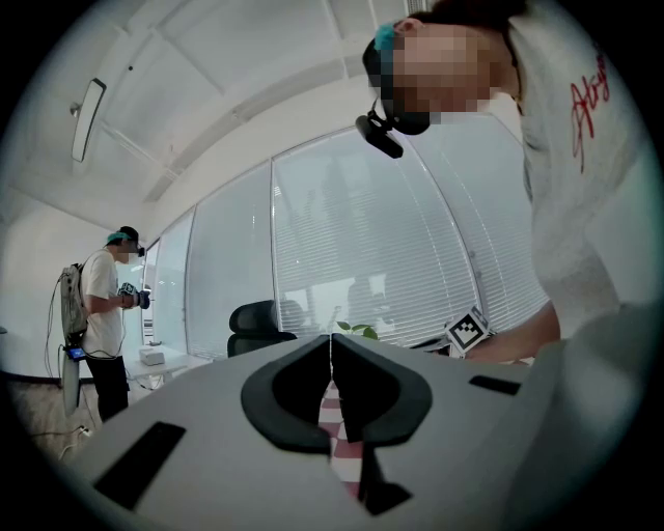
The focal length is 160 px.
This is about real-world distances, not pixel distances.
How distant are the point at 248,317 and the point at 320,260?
51.3 centimetres

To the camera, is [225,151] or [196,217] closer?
[196,217]

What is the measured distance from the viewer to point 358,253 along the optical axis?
0.84 meters

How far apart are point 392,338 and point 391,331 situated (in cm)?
3.7

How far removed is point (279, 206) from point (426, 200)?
0.96 m

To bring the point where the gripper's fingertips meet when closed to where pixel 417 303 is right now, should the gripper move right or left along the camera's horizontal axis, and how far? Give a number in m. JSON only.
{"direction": "right", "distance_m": 0.417}

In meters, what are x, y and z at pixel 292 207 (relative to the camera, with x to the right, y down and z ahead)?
(-0.267, -0.374, 1.018)

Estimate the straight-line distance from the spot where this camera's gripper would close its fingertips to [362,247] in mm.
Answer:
758

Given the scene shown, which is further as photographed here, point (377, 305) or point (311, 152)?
point (311, 152)

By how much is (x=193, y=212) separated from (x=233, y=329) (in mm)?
1553

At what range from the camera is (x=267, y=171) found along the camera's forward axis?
1182mm

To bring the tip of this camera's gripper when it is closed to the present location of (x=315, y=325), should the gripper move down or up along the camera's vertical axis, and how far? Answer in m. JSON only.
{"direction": "down", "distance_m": 0.287}

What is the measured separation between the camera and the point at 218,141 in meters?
1.69

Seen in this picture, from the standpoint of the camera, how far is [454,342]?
0.778ft

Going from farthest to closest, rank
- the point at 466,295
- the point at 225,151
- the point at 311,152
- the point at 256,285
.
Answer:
the point at 225,151
the point at 311,152
the point at 256,285
the point at 466,295

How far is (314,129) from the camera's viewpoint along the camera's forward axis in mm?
1146

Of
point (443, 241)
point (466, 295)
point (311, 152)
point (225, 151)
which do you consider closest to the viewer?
point (466, 295)

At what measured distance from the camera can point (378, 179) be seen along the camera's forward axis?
0.90m

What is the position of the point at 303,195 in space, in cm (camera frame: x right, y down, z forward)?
(-19.0, -46.2, 101.6)

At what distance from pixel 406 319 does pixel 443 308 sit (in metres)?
0.20

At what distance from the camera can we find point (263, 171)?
119.9cm

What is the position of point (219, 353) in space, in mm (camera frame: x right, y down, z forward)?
(-834, 677, 928)

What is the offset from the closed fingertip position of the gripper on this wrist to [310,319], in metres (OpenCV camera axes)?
(-0.121, 0.263, 0.720)

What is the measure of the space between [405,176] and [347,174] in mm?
376

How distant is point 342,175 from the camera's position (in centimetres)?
97.2

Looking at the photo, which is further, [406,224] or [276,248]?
[276,248]

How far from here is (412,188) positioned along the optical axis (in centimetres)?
83.0
